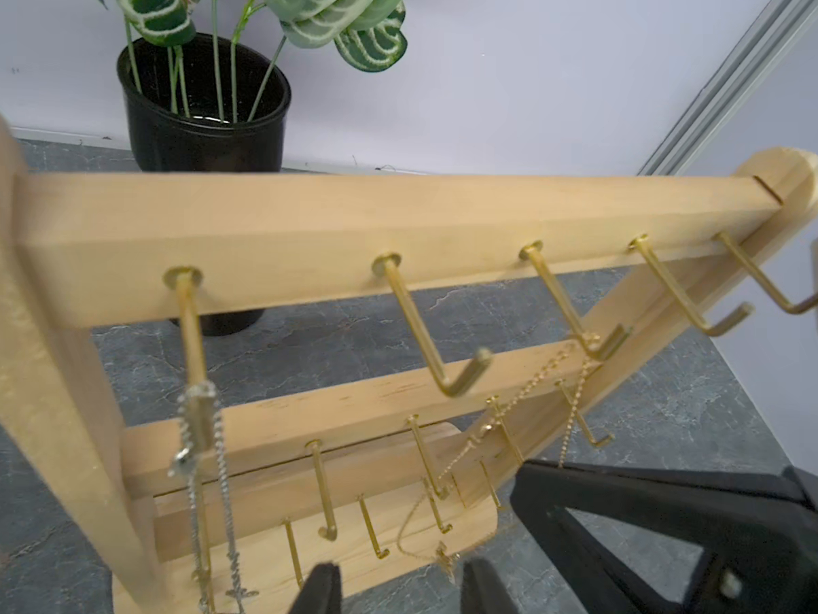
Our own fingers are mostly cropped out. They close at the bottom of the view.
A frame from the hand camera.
Along the gripper's forward direction, how far do the fingertips have left to the small pendant near 443,553 (millimetres)? Use a full sentence.
The gripper's remaining advance to be level with the small pendant near 443,553 is 153 millimetres.
What left-right shift would put the TCP in line with the small pendant near 443,553 (millimetres)? Use a full sentence.
Taken left-right from the claw, the small pendant near 443,553 is located 36 millimetres to the right.
